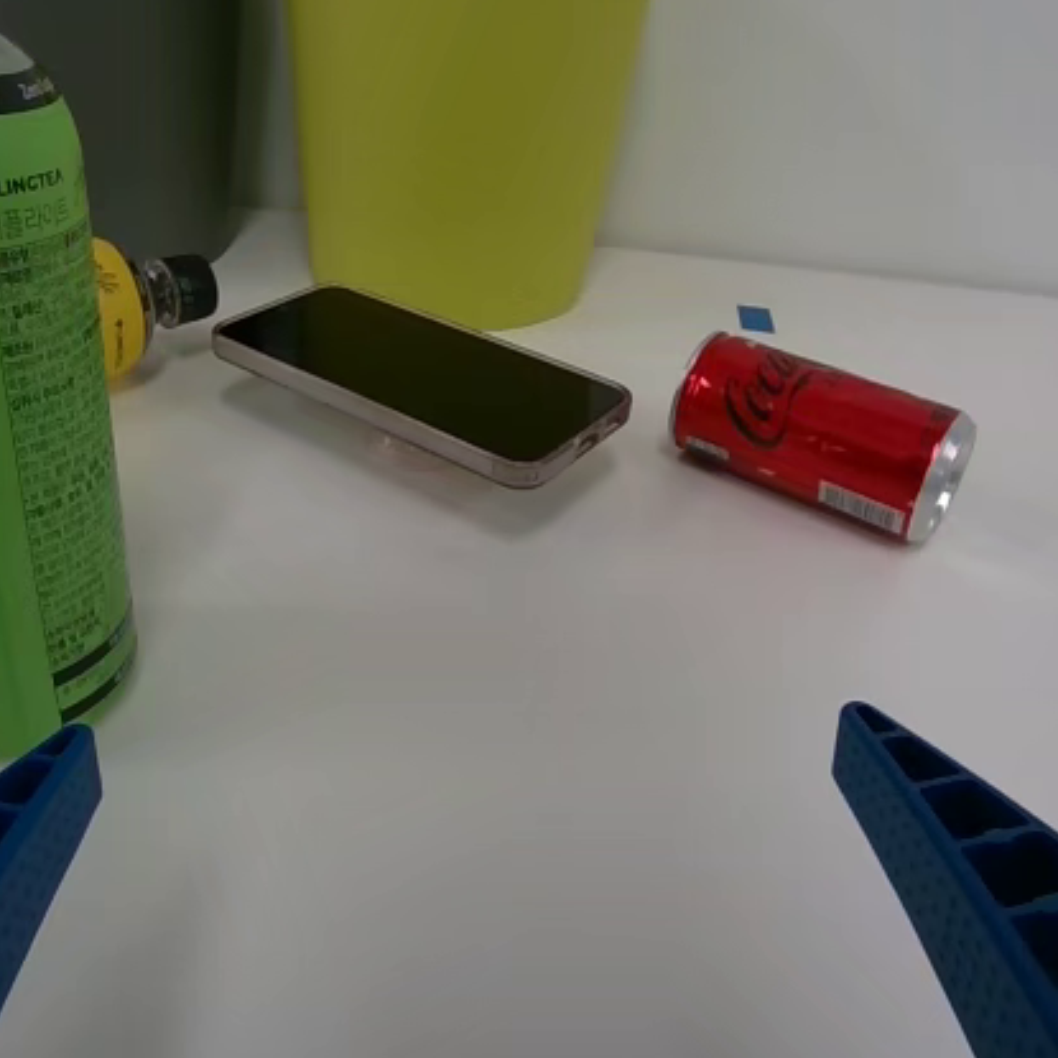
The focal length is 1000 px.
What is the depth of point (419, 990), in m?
0.214
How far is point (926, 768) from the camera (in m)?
0.133
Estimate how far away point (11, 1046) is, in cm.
19.7
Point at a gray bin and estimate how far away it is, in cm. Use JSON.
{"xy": [75, 21], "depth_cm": 46.1}
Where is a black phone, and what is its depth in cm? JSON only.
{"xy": [424, 378], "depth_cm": 39.0}
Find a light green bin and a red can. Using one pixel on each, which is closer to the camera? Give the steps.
Light green bin: pixel (460, 57), depth ≈ 44.8 cm
Red can: pixel (824, 432), depth ≈ 37.3 cm
Depths: 37.3 < 44.8
Closer to the camera: red can
